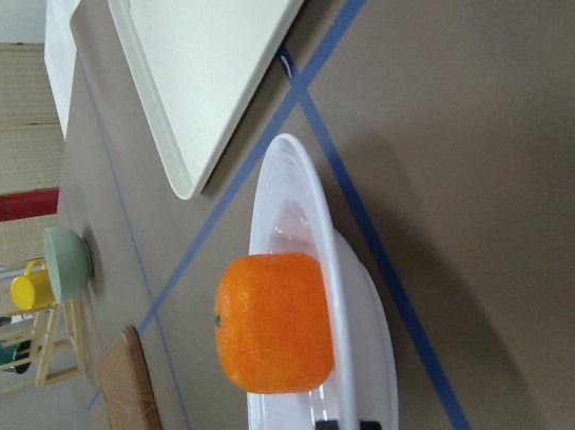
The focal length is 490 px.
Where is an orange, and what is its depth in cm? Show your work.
Location: (274, 337)
Opposite edges: (267, 254), (277, 393)
Apparent size = sqrt((277 - 267)**2 + (393 - 254)**2) = 139 px
Physical size ~ 6.3 cm
Distance from the camera = focal length * physical size / apparent size = 490 * 6.3 / 139 = 22.2 cm
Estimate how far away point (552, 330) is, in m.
0.17
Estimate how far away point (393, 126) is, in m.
0.21
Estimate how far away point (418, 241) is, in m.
0.21
